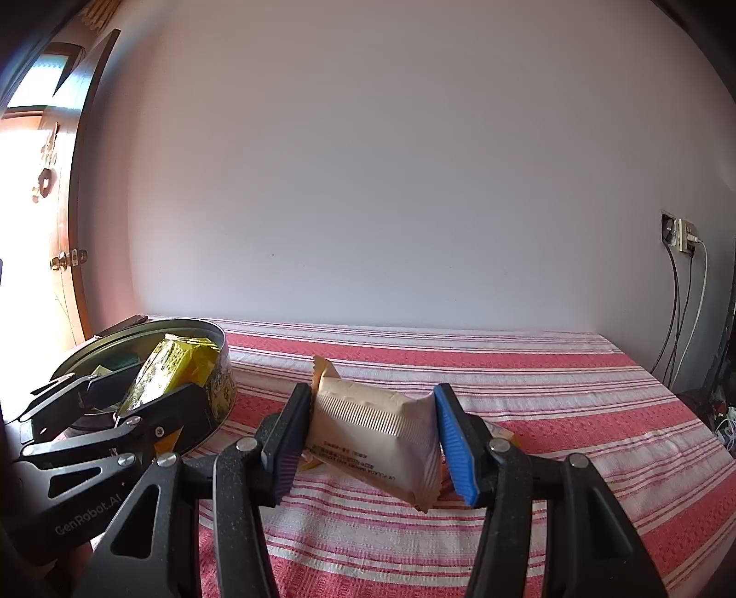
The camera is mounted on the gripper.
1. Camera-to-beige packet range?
approx. 9.0 cm
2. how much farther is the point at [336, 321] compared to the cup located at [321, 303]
not in the image
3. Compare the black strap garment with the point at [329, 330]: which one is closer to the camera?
not in view
